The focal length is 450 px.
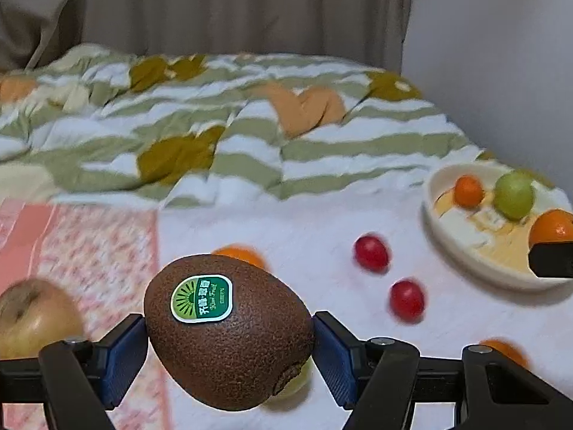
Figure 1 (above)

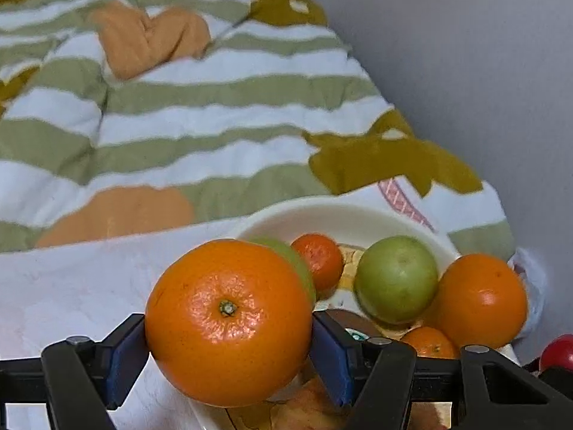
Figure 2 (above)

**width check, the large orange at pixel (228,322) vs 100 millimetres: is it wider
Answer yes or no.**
no

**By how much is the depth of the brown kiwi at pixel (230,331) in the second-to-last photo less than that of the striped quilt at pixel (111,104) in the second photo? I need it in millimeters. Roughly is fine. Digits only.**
525

